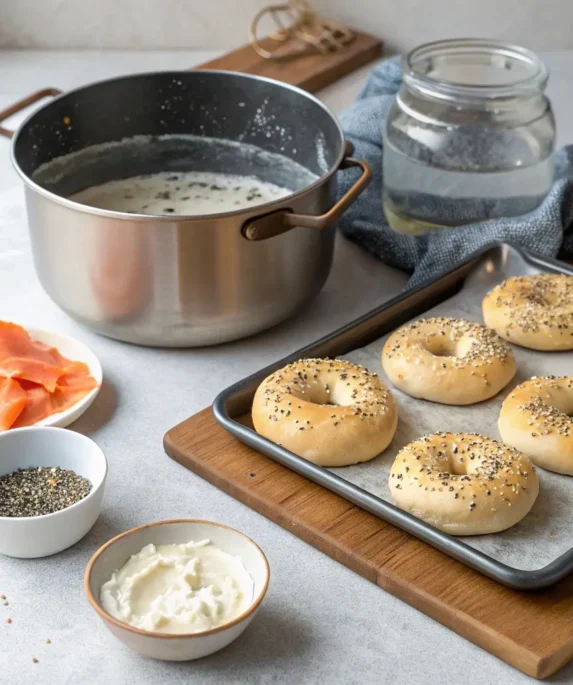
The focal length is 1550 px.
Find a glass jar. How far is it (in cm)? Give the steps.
Location: (467, 135)
Endpoints: (419, 233), (511, 45)
Size in the image = √((511 - 419)² + (233 - 45)²) = 209 px
Actual size ≈ 18.9 cm
Distance from the camera = focal length × actual size / size in the image = 1550 × 18.9 / 209 = 140.2 cm
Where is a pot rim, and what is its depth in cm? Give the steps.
Location: (181, 216)
Endpoints: (13, 165), (343, 144)
Size in the image = √((343 - 13)² + (165 - 144)²) = 331 px
Actual size ≈ 25.2 cm
Distance from the camera = focal length × actual size / size in the image = 1550 × 25.2 / 331 = 118.0 cm
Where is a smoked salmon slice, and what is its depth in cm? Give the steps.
Location: (56, 398)
Endpoints: (12, 424), (89, 374)
Size in the image = √((89 - 12)² + (424 - 374)²) = 92 px
Actual size ≈ 7.1 cm
Distance from the camera = focal length × actual size / size in the image = 1550 × 7.1 / 92 = 119.6 cm
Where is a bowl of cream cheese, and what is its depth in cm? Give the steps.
Location: (177, 588)
Endpoints: (87, 594), (267, 580)
Size in the image = √((267 - 87)² + (594 - 580)²) = 181 px
Actual size ≈ 11.5 cm
Distance from the camera = focal length × actual size / size in the image = 1550 × 11.5 / 181 = 98.5 cm
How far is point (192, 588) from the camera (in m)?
0.990
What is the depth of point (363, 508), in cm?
108.5
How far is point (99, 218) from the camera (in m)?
1.176
